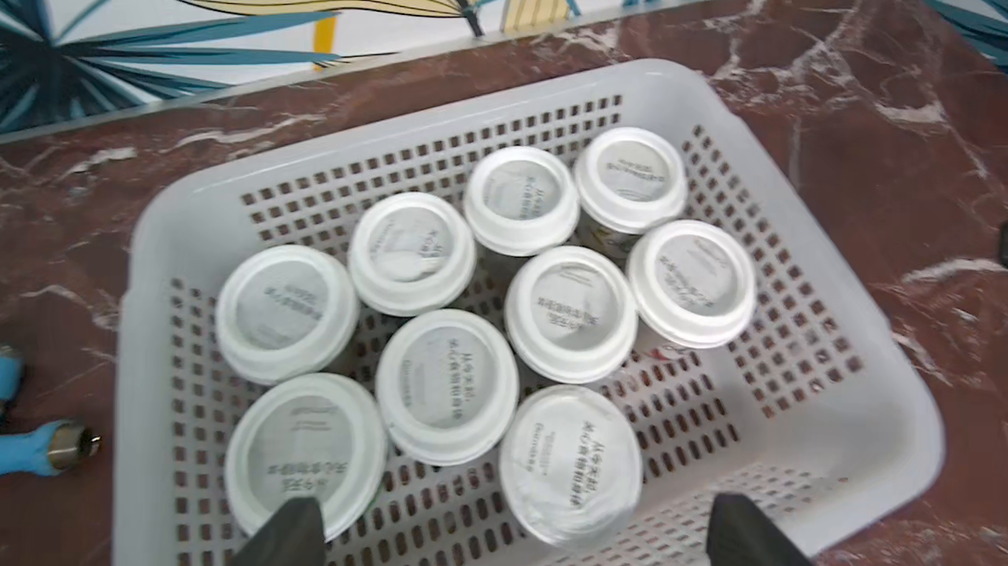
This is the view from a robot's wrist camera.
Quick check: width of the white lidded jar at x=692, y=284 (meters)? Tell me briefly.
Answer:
Around 0.07 metres, I'd say.
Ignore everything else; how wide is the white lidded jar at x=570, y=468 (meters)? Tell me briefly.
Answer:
Looks like 0.07 metres.
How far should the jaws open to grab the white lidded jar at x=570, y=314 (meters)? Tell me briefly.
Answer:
About 0.07 metres, judging by the image.
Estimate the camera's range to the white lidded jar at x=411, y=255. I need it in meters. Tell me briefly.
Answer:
About 0.31 metres from the camera.
